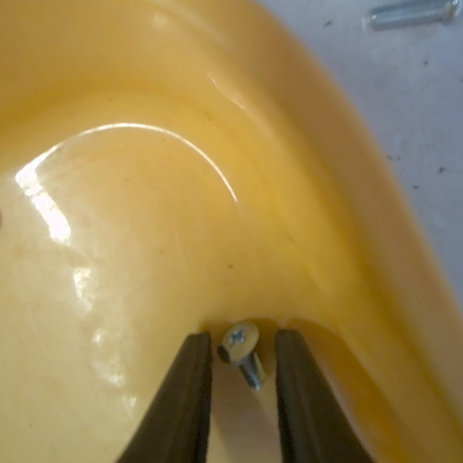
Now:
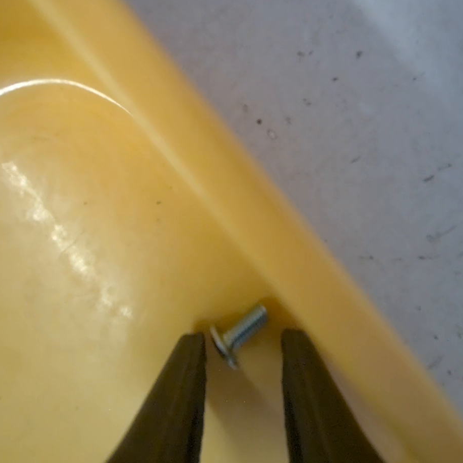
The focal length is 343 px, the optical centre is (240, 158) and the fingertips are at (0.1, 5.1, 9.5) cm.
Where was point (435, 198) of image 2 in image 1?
out of view
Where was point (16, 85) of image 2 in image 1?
[123, 124]
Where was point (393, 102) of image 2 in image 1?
out of view
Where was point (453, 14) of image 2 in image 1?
out of view
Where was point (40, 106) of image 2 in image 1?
[140, 151]
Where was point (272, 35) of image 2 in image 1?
[367, 135]
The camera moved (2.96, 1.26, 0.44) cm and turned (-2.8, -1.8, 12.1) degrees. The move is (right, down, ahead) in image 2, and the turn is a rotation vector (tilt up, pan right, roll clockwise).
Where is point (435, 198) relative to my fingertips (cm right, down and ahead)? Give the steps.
In image 1: out of view, so can't triangulate
Depth: about 10.0 cm
Right of the camera = (x - centre x) * depth / focal length = (435 - 240) * 10.0 / 343 = 5.7 cm
Down from the camera = (y - centre y) * depth / focal length = (198 - 158) * 10.0 / 343 = 1.2 cm
Offset = (right, down, depth) - fingertips = (5.7, 1.2, 10.0) - (0.1, 5.1, 9.5) = (5.6, -3.9, 0.5) cm
If I closed now, would that point be between the fingertips? no
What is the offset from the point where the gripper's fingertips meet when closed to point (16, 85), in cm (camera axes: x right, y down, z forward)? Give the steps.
In image 1: (123, 124)
Lens distortion: small
With the camera's turn undone = (123, 124) rotated by (2.8, 1.8, -12.1) degrees = (128, 132)
Shift in x = 128 - 16 = 112 px
Pixels from centre = 128 - 240 = -112 px
Depth = (focal length * move right - pixels from centre * move ahead) / shift = (343 * 2.96 - (-112) * 0.44) / 112 = (1015.28 - (-49.28)) / 112 = 1064.56 / 112 = 9.5 cm
Right of the camera = (x - centre x) * depth / focal length = (16 - 240) * 9.5 / 343 = -6.2 cm
Down from the camera = (y - centre y) * depth / focal length = (85 - 158) * 9.5 / 343 = -2.0 cm
Offset = (right, down, depth) - fingertips = (-6.2, -2.0, 9.5) - (0.1, 5.1, 9.5) = (-6.3, -7.1, 0.0) cm
If I closed now, would that point be between the fingertips? no
